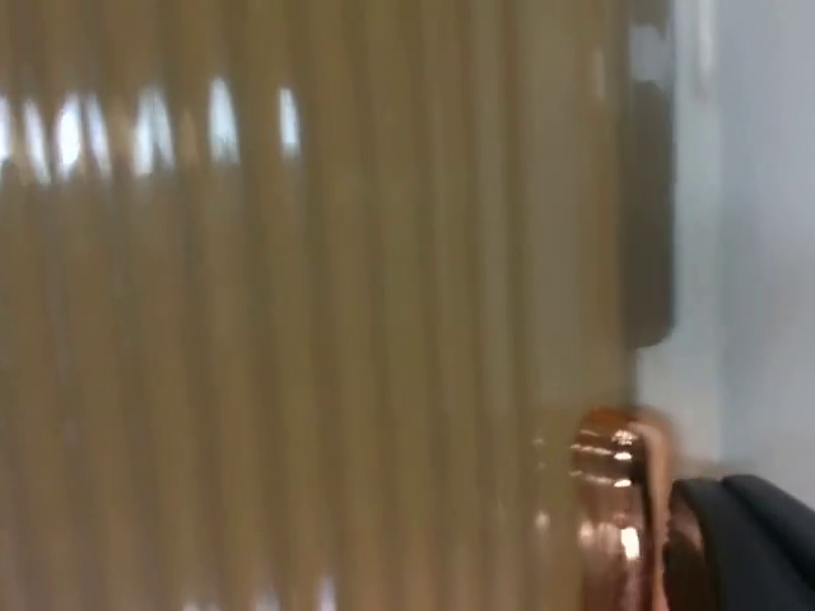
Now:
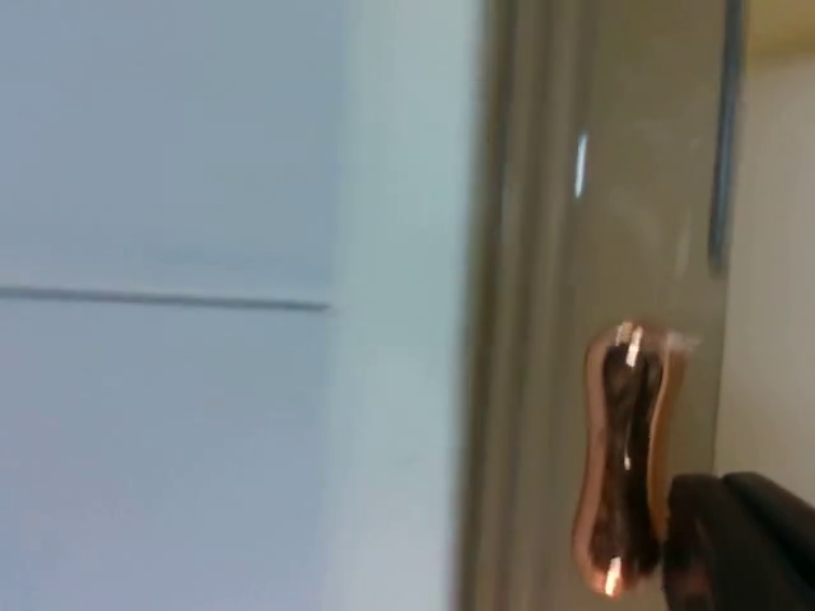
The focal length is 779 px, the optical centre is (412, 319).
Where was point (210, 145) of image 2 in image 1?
out of view
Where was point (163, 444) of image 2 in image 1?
out of view
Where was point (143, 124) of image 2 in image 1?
out of view
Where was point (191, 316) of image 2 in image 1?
out of view
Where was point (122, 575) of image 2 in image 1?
out of view
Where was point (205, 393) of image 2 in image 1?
out of view
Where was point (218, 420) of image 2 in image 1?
out of view
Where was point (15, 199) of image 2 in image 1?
out of view
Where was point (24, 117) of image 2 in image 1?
out of view
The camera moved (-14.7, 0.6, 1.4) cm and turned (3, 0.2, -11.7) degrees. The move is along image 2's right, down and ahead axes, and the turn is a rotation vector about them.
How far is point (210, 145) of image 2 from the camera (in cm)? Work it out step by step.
In image 1: out of view, so can't triangulate
Estimated depth ~ 39.3 cm
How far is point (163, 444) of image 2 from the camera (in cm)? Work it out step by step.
In image 1: out of view, so can't triangulate
Estimated depth ~ 39.9 cm
